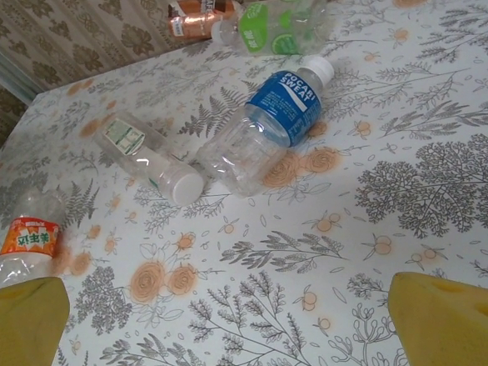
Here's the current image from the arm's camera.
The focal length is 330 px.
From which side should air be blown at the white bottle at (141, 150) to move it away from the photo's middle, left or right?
right

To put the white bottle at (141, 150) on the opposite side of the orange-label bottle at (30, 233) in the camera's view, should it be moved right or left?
left

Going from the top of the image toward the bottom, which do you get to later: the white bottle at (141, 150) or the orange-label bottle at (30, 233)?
the orange-label bottle

